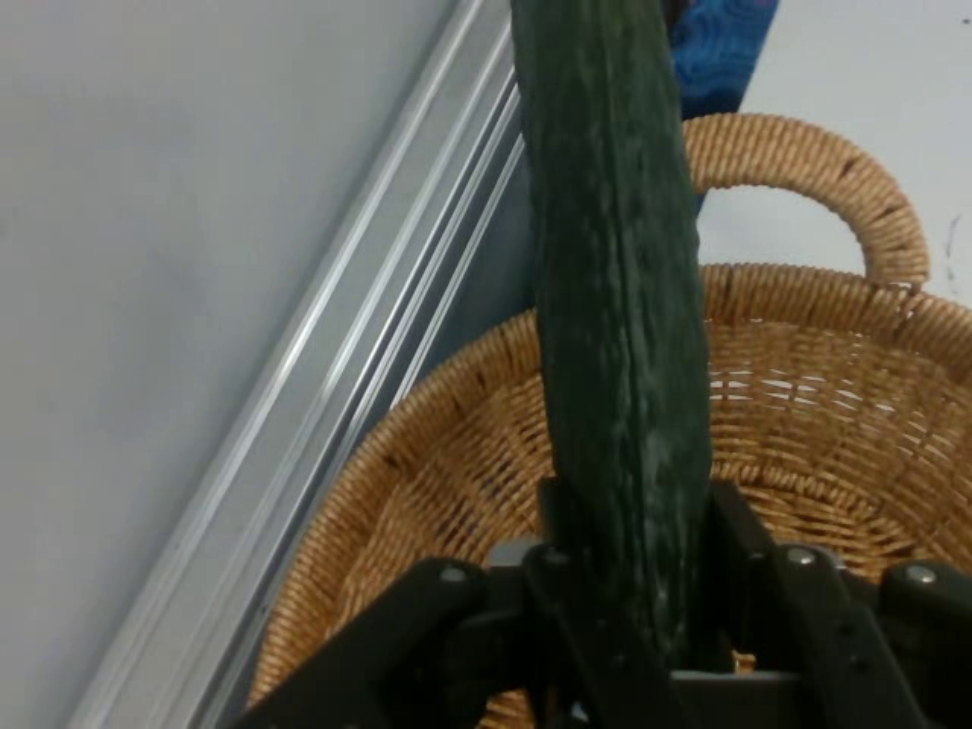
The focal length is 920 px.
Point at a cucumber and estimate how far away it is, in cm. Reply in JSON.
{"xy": [617, 304], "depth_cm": 14.5}
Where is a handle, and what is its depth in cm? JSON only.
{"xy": [852, 184], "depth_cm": 26.2}
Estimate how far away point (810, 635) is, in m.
0.108
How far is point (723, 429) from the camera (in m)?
0.326
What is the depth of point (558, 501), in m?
0.153
